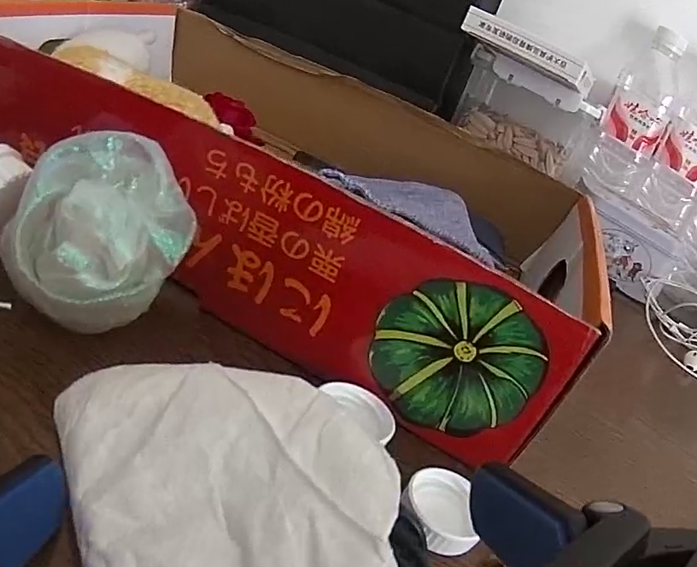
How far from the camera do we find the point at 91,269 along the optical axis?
0.579 ft

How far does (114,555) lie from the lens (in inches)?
4.45

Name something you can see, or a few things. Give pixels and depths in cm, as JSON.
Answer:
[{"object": "red cardboard box", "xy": [270, 213], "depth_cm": 21.6}, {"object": "crumpled white cloth", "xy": [234, 468], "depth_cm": 13.7}, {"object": "small white cap", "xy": [439, 507], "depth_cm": 18.9}]

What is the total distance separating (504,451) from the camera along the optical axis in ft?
0.72

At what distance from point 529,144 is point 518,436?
35.5 cm

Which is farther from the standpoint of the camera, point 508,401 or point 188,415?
point 508,401

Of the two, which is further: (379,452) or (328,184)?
(328,184)

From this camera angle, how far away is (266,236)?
0.22 m

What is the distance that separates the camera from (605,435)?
0.29 meters

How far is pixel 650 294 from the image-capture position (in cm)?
49.5

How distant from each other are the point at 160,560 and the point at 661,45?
599mm

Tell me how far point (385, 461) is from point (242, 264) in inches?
4.28

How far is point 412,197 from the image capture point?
36.9 centimetres

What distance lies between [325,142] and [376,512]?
0.34 meters

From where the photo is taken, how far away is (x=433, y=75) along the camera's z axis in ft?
1.72

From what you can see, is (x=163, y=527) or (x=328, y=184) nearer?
(x=163, y=527)

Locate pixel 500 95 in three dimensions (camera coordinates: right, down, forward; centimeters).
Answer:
(13.2, -15.9, 51.6)

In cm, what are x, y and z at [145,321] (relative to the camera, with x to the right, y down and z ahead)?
(-7.4, 1.4, 22.5)
